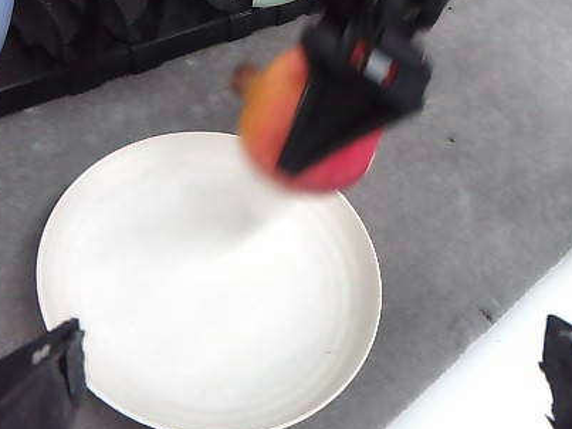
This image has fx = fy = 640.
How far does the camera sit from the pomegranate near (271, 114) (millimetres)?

325mm

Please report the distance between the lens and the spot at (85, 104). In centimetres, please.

46.5cm

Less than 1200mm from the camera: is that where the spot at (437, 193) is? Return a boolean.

true

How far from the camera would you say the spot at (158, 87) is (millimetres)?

491mm

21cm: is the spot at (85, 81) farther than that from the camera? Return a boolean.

true

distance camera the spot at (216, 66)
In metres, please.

0.519m

